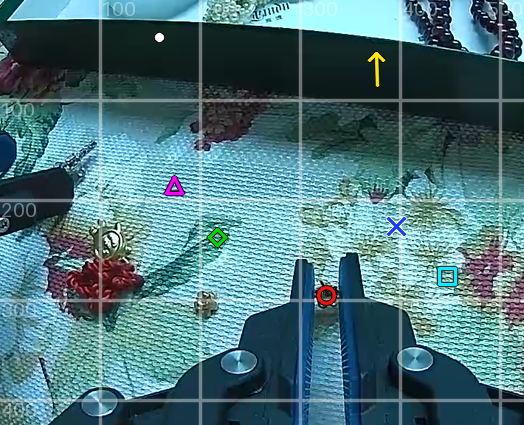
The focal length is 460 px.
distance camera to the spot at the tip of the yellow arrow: 0.132m.
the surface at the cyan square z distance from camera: 0.127m.
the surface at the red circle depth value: 0.133m.
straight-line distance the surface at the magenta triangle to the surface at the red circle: 0.069m.
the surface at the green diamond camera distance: 0.152m.
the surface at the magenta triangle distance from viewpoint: 0.164m.
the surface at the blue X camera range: 0.139m.
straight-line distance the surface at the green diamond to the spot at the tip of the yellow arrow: 0.079m.
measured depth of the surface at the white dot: 0.162m.
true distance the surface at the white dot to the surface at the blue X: 0.112m.
